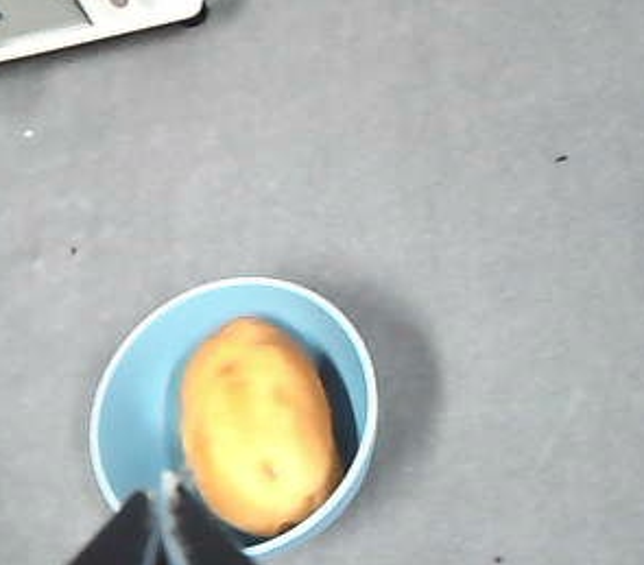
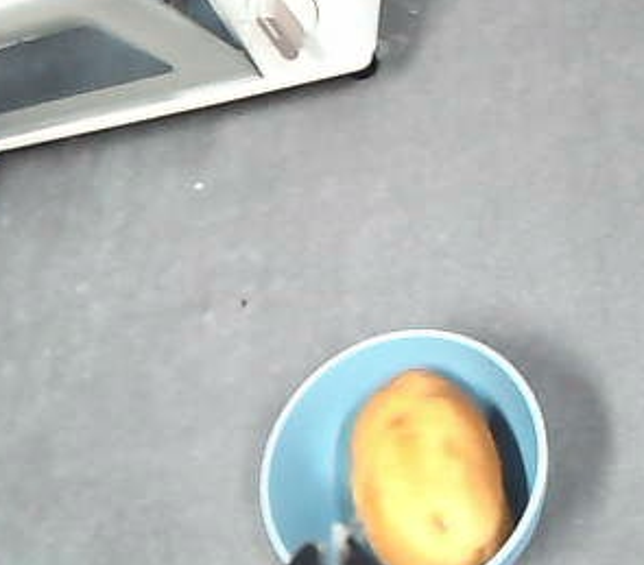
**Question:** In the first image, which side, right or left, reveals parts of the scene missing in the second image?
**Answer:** Right.

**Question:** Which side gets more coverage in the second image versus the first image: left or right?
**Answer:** Left.

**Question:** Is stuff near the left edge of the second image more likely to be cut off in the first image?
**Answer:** Yes.

